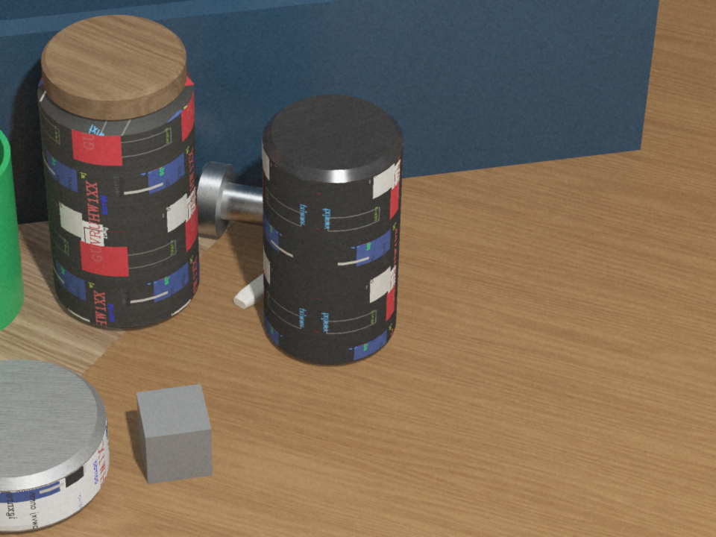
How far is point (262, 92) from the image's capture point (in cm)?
120.0

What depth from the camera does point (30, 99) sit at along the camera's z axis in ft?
3.85

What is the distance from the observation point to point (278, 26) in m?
1.18

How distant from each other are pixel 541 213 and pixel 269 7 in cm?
18.8

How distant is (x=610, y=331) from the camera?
1.17 meters

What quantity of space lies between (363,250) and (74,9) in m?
0.35

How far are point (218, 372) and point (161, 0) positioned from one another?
31.7cm

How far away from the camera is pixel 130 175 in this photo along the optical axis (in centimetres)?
109.3

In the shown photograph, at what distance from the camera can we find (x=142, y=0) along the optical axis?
137.4 cm

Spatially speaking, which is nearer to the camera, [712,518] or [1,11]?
[712,518]

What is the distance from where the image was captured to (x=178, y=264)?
1145mm

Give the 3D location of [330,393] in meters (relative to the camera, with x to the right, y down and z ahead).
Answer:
(-0.013, 0.061, 1.132)

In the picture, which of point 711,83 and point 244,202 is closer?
point 244,202

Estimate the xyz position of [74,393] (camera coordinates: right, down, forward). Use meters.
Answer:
(-0.131, 0.058, 1.078)

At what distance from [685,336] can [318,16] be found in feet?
0.80

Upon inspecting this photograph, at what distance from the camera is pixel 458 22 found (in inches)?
47.14

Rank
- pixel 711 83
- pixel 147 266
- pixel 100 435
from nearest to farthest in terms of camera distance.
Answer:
pixel 100 435, pixel 147 266, pixel 711 83
